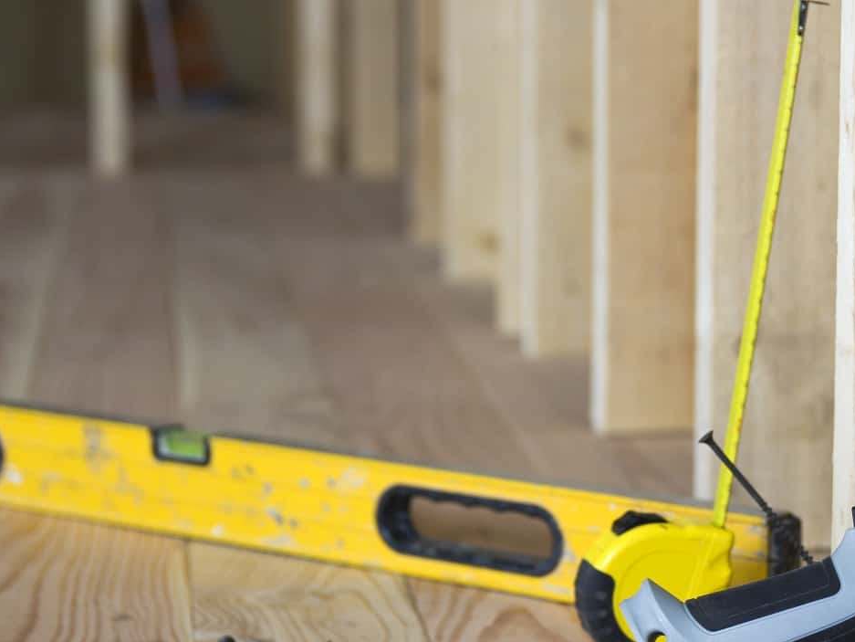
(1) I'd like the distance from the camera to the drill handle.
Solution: 0.96 metres
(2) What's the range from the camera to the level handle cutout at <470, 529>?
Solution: 1.26 metres
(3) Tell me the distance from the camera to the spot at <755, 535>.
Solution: 1.08 metres
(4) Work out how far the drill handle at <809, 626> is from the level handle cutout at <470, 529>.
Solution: 0.33 metres
